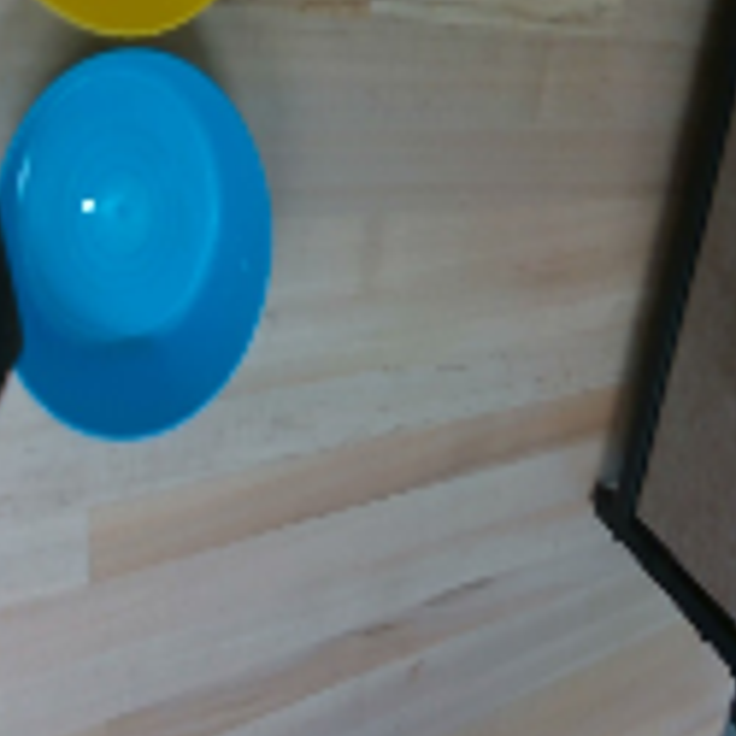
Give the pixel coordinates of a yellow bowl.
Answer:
(120, 8)

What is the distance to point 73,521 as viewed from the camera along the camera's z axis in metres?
0.370

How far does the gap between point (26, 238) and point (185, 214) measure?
0.071 metres

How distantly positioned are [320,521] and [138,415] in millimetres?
146

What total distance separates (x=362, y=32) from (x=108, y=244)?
0.147 m

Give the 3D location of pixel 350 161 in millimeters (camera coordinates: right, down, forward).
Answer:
(-9, -82, 388)

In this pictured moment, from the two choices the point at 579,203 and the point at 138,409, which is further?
the point at 579,203

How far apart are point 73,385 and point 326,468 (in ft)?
0.521

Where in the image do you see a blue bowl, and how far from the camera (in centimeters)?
(132, 244), 34.6 centimeters

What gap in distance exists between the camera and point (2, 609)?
0.366m

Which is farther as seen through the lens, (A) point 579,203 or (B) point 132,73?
(A) point 579,203

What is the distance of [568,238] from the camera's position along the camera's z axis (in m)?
0.483

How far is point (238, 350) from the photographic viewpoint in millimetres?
353

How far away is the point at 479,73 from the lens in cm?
41.1

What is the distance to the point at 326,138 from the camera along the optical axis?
1.237 feet

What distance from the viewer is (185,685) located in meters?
0.435

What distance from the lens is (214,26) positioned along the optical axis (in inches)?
13.16

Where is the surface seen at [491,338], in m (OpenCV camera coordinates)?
(0.081, -0.014, 0.476)
